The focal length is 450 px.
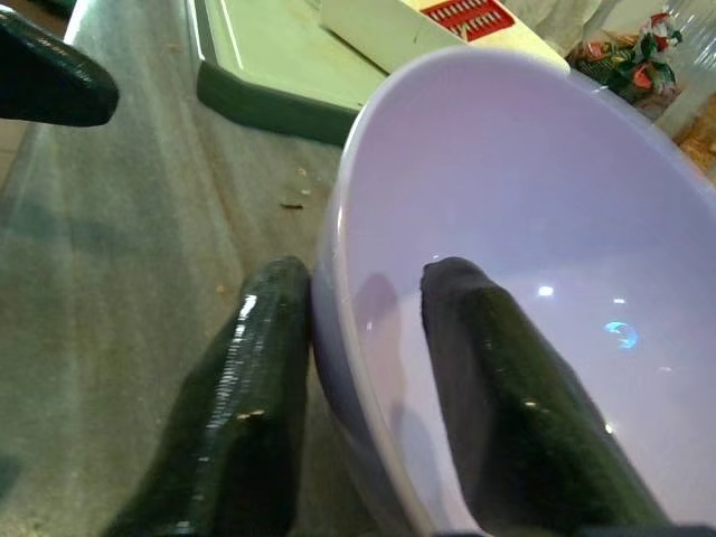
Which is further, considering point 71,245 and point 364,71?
point 364,71

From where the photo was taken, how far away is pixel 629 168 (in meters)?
0.16

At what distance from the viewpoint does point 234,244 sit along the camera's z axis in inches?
6.61

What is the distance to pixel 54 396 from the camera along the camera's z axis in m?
0.11

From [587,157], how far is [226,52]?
195 mm

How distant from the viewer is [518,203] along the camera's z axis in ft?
0.52

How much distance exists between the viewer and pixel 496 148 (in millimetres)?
146

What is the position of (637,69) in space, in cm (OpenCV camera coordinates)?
(32.4, -22.3, 52.5)

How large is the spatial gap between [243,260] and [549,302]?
11.3cm

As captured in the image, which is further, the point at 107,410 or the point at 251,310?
the point at 107,410

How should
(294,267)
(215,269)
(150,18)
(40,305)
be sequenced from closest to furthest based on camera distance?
(294,267) < (40,305) < (215,269) < (150,18)

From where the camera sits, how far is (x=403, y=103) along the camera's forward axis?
0.352 ft

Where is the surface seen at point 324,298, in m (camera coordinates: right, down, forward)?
(-0.006, 0.006, 0.078)

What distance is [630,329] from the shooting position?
0.16m

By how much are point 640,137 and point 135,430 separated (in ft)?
0.58

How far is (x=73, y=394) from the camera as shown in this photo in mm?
109

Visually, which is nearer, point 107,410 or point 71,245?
point 107,410

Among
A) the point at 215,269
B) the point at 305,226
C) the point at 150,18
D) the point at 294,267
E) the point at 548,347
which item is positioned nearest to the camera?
the point at 548,347

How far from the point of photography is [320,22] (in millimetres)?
365

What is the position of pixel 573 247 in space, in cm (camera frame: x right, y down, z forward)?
(7.9, -0.5, 16.7)

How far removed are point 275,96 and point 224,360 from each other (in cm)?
20.3

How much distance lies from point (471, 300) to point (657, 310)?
0.13 metres

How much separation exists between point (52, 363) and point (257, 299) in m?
0.07
